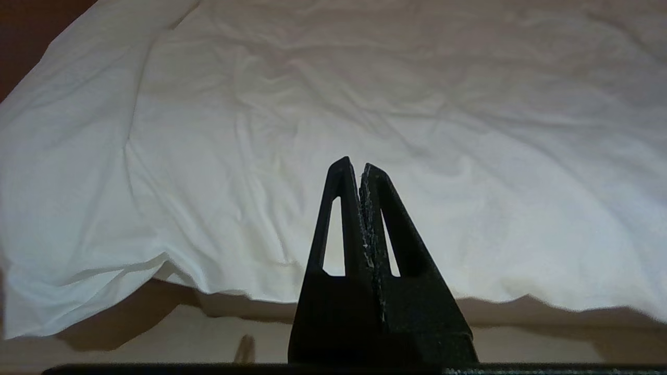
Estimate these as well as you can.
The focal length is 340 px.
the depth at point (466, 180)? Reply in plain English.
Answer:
458 millimeters from the camera.
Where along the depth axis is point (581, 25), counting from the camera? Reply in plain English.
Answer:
Looks like 855 millimeters.
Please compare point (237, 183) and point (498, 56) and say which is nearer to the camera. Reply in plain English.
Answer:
It looks like point (237, 183) is nearer.
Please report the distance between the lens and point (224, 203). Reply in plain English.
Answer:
Estimated at 468 millimeters.
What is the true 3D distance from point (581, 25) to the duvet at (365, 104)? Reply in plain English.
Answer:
Close to 735 millimeters.
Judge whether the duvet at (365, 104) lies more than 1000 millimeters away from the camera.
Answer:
No.
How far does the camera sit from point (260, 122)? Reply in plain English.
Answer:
It's about 490 millimeters away.
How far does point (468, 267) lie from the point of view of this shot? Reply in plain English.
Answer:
483 millimeters, roughly.
